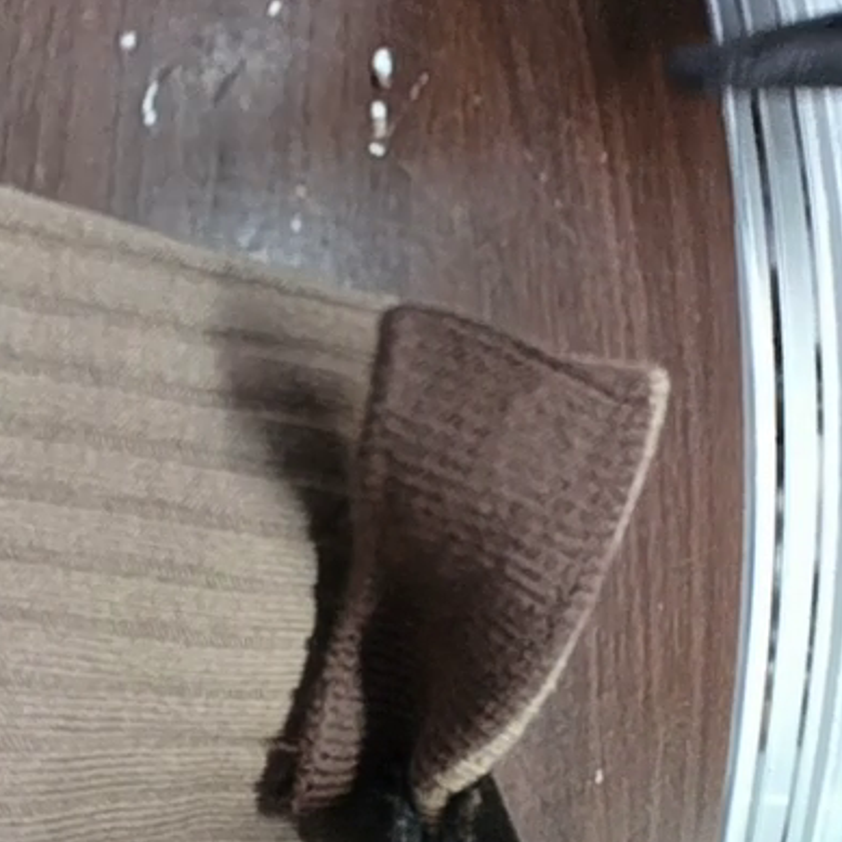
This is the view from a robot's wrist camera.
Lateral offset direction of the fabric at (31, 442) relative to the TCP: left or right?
left
